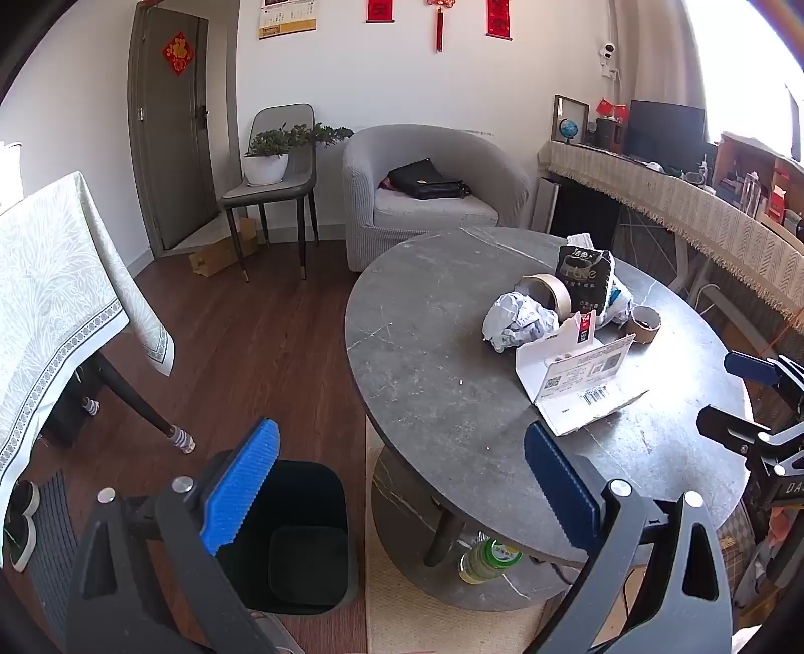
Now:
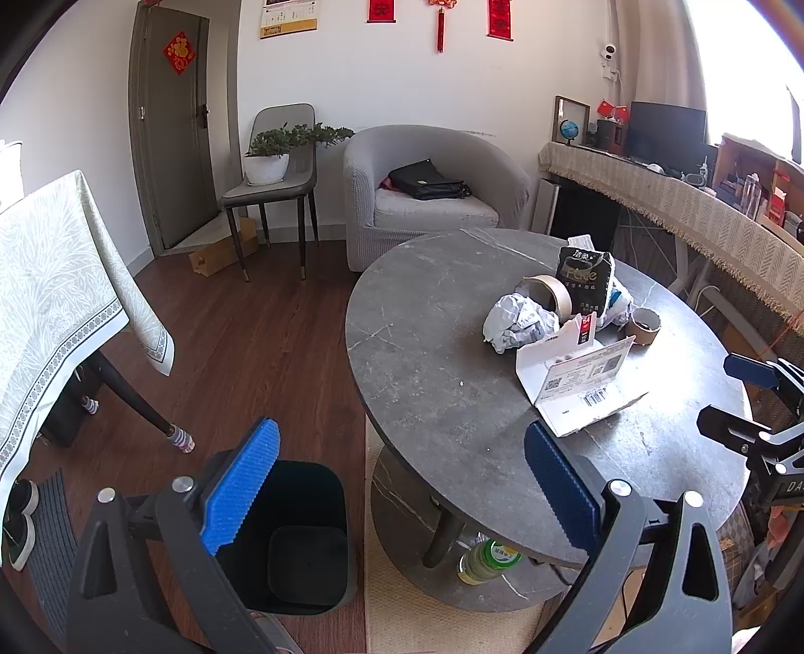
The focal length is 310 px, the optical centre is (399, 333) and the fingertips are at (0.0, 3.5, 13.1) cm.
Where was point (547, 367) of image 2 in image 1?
[546, 365]
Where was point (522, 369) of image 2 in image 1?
[521, 367]
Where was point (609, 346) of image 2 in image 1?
[609, 344]
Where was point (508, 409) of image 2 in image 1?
[508, 408]
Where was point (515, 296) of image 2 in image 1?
[515, 295]
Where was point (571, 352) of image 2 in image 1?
[571, 351]
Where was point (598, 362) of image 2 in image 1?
[597, 361]
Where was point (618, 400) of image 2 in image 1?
[618, 398]
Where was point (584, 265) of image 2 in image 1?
[584, 264]
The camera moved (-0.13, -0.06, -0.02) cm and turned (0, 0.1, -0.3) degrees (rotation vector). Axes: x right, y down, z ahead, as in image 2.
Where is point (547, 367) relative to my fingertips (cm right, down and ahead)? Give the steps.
In image 1: (546, 365)
Lens distortion: small
With the camera's turn undone = (546, 365) rotated by (0, -0.1, 0.3) degrees = (545, 366)
Parallax in x = 545 - 547 = -2 px, too small to triangulate
Depth ≈ 20.8 cm
Right of the camera ≈ 10.9 cm
Down from the camera ≈ 2.5 cm
From the fingertips = (right, down, depth) - fingertips = (10.9, 2.5, 20.8) - (0.0, 3.5, 13.1) = (10.9, -1.0, 7.7) cm
Would the fingertips close on that exact spot? no
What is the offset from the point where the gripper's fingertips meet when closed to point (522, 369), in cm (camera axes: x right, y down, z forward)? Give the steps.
In image 1: (521, 367)
Lens distortion: small
With the camera's turn undone = (521, 367) rotated by (0, -0.1, 0.3) degrees = (520, 368)
Parallax in x = 520 - 522 = -2 px, too small to triangulate
Depth ≈ 20.7 cm
Right of the camera ≈ 8.8 cm
Down from the camera ≈ 2.5 cm
From the fingertips = (right, down, depth) - fingertips = (8.8, 2.5, 20.7) - (0.0, 3.5, 13.1) = (8.8, -1.0, 7.6) cm
Would the fingertips close on that exact spot? no
